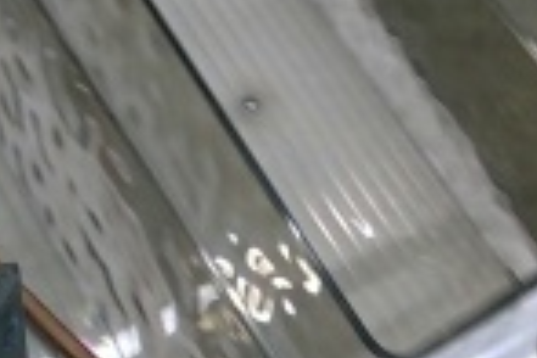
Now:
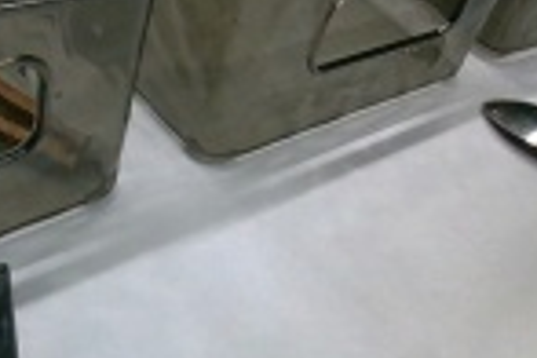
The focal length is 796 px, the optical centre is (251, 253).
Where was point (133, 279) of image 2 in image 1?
out of view
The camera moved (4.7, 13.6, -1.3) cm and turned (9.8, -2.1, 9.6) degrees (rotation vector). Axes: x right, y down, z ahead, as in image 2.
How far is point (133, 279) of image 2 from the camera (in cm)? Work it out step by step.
Match in image 1: out of view, so can't triangulate
Depth by eye ≈ 22.9 cm
